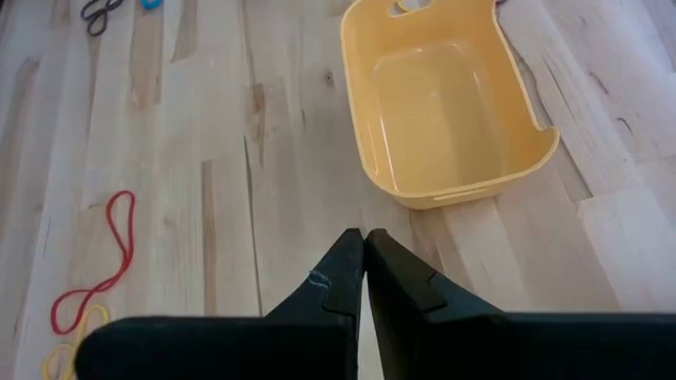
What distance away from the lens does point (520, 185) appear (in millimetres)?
228

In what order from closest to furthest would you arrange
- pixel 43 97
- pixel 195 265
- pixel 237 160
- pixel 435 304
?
pixel 435 304 → pixel 195 265 → pixel 237 160 → pixel 43 97

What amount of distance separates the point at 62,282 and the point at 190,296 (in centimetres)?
13.3

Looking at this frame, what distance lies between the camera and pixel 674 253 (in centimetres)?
19.3

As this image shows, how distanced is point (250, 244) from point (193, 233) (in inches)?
2.12

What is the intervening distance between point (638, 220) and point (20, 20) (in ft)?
2.342

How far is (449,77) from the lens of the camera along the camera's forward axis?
0.863 ft

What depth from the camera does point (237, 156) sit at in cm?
29.5

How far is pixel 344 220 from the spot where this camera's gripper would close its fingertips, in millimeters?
142

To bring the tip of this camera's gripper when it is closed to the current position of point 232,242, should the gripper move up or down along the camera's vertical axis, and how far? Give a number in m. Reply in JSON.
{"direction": "down", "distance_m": 0.025}

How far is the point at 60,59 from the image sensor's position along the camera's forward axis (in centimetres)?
41.4

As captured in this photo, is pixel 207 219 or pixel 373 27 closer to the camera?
pixel 373 27

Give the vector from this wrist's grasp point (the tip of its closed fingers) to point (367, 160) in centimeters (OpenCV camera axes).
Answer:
(0.7, -3.4, 9.3)

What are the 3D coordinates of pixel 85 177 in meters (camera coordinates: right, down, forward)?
(-0.247, -0.009, 0.335)

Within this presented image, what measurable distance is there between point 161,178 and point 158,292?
0.330 feet

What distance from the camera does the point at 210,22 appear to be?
0.365 m

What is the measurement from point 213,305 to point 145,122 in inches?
7.84

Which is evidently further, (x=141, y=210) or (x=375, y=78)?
(x=141, y=210)

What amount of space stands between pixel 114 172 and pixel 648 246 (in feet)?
1.365

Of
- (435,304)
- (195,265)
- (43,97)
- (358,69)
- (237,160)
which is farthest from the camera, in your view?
(43,97)

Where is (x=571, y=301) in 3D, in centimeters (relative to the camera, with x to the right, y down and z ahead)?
(13.7, 6.7, 19.8)

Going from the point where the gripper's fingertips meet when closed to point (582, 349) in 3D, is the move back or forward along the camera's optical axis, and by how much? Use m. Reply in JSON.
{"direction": "back", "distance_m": 0.073}

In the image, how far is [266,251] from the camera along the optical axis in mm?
258

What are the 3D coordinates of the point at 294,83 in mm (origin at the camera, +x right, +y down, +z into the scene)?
(-37, -92, 307)

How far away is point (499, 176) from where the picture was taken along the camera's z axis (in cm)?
22.7

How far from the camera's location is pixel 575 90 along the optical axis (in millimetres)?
239

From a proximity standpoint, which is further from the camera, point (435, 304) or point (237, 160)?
point (237, 160)
